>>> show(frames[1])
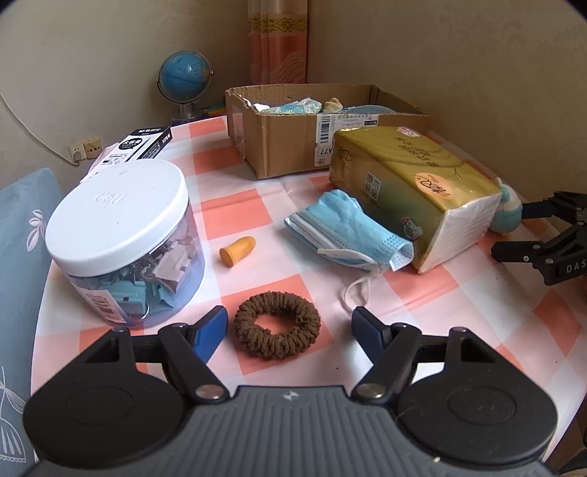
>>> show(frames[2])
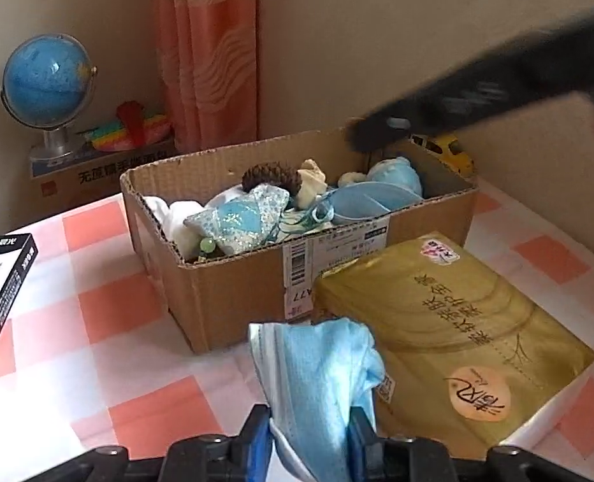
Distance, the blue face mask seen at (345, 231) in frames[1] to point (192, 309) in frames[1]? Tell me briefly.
About 0.111 meters apart.

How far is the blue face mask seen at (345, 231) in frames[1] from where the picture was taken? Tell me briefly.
It's 0.174 meters away.

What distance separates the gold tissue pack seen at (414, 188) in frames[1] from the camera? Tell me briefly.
That's 0.164 meters.

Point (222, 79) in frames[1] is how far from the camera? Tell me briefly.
Looks like 1.013 meters.

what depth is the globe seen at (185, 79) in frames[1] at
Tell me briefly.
It's about 0.792 meters away.

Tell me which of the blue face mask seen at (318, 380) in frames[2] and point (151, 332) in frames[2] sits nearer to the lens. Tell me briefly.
The blue face mask seen at (318, 380) in frames[2] sits closer.

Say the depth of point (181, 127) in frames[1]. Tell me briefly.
I'd say 0.383 meters.

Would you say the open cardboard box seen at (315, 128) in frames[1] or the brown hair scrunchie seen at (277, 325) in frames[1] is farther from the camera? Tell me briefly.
It's the open cardboard box.

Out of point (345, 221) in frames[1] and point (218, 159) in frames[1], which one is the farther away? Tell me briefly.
Point (218, 159) in frames[1] lies farther out.

